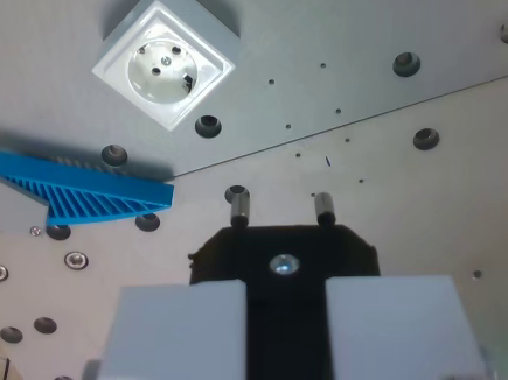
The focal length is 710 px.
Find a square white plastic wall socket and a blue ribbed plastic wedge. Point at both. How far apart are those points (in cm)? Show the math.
Square white plastic wall socket: pixel (171, 50), depth ≈ 42.2 cm
Blue ribbed plastic wedge: pixel (83, 196), depth ≈ 47.8 cm
Gap in the image plane ≈ 11.3 cm
Depth gap = 47.8 - 42.2 = 5.6 cm
Straight-line distance = sqrt(gap in the image plane^2 + depth gap^2) = sqrt(11.3^2 + 5.6^2) = 12.6 cm
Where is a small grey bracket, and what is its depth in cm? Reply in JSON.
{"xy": [11, 210], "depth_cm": 47.1}
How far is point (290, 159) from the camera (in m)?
0.502
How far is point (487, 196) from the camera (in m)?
0.523
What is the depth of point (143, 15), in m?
0.399
